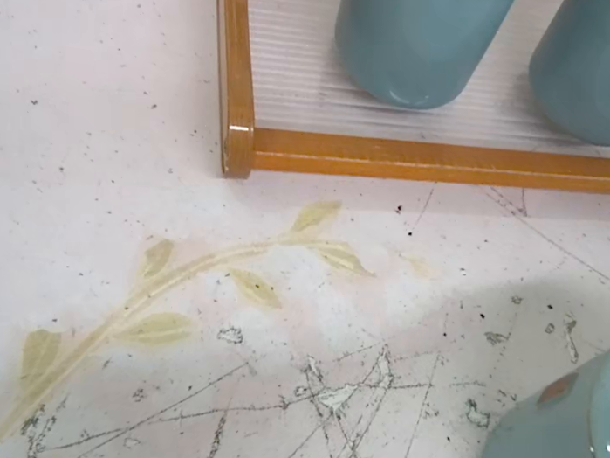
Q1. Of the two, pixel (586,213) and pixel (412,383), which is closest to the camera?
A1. Pretty sure it's pixel (412,383).

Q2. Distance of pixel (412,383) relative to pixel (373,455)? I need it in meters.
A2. Roughly 0.035 m.

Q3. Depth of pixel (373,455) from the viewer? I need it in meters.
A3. Close to 0.231 m.

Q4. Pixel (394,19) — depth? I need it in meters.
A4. It's about 0.259 m away.

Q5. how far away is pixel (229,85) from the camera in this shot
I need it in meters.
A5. 0.256 m or so.

